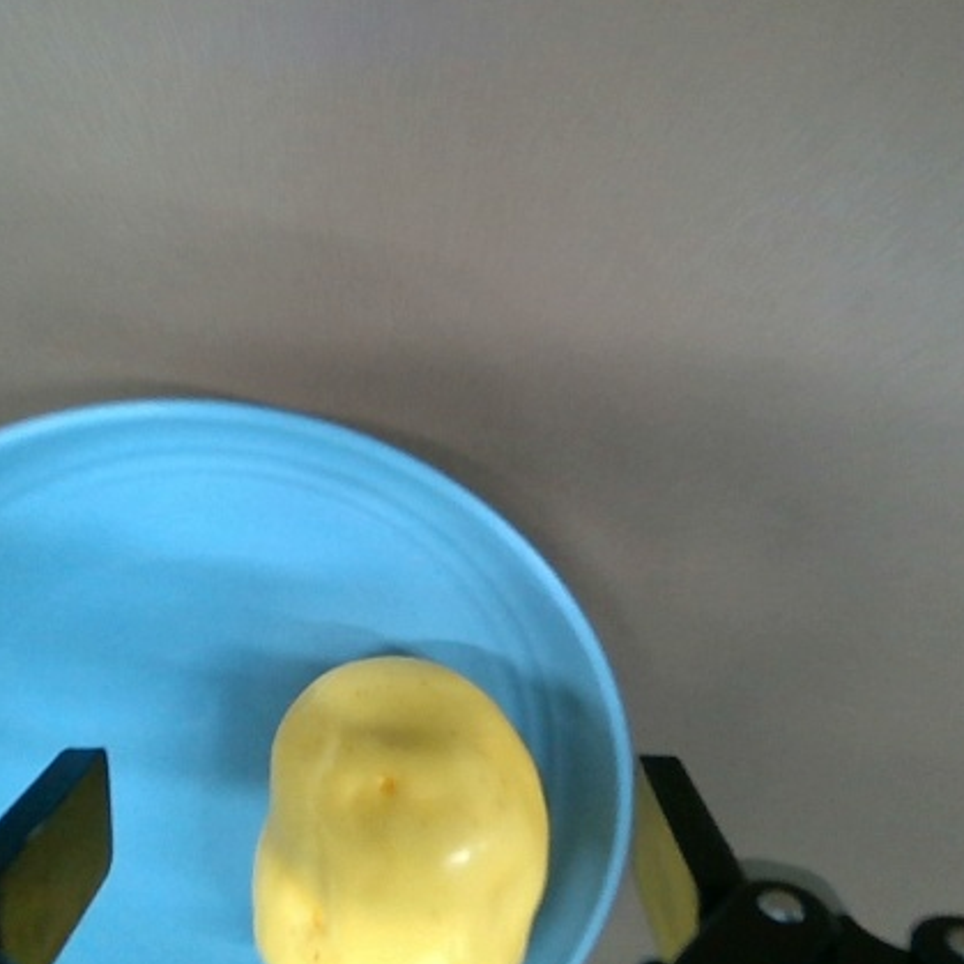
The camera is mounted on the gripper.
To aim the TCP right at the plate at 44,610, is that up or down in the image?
I'd say up.

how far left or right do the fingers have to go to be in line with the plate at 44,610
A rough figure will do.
Around 8 centimetres to the left.

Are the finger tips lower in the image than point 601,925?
No.

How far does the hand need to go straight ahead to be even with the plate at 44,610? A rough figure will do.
About 4 centimetres, forward only.

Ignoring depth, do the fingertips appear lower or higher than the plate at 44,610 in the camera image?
In the camera image, the fingertips appear lower than the plate at 44,610.

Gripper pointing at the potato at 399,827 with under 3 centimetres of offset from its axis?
yes

